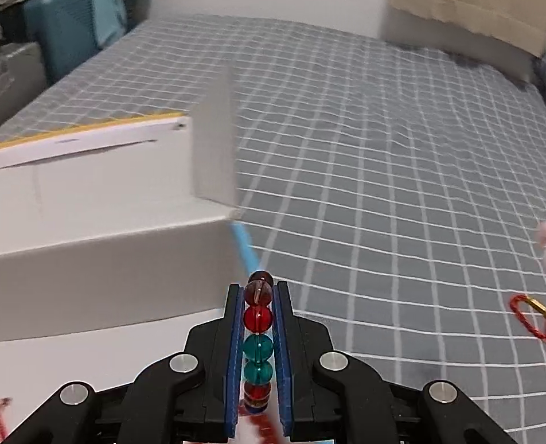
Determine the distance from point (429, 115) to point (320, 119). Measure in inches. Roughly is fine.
12 inches
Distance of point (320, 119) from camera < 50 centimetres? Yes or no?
no
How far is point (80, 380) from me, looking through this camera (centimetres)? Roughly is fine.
26 centimetres
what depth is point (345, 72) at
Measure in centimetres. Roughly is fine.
86 centimetres
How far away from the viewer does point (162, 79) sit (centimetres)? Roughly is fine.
77 centimetres
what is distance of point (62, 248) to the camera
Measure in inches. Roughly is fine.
9 inches
